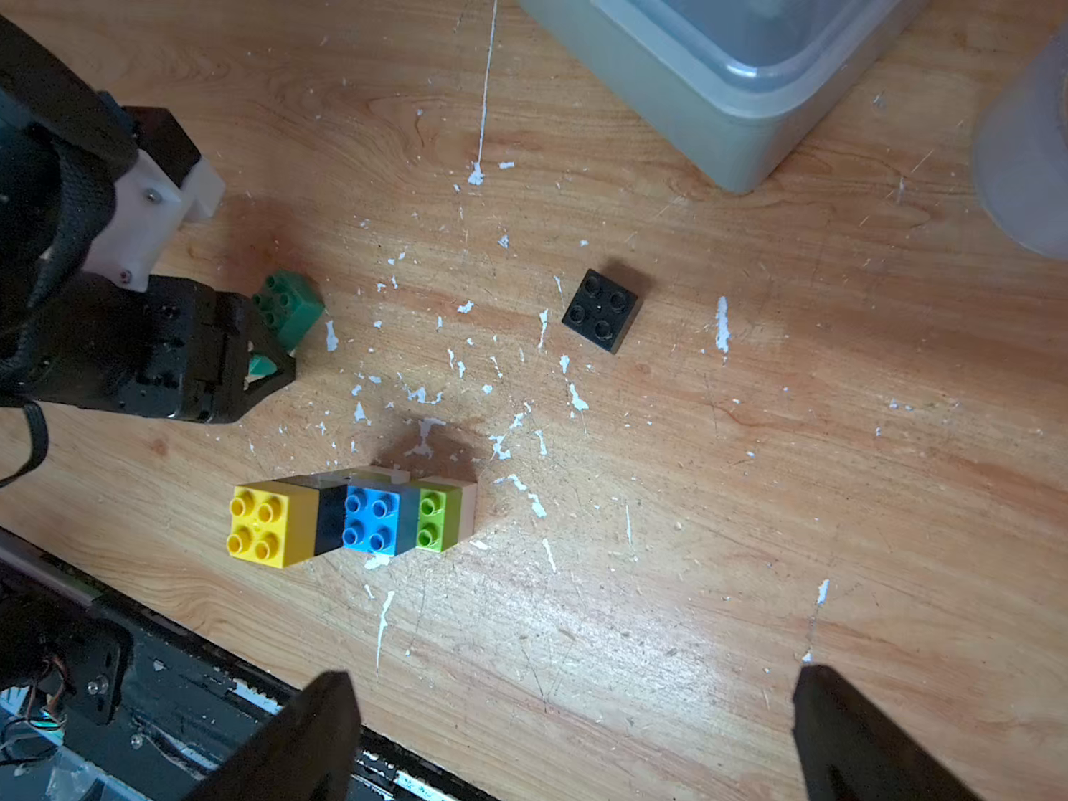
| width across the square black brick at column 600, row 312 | 3.4 cm |
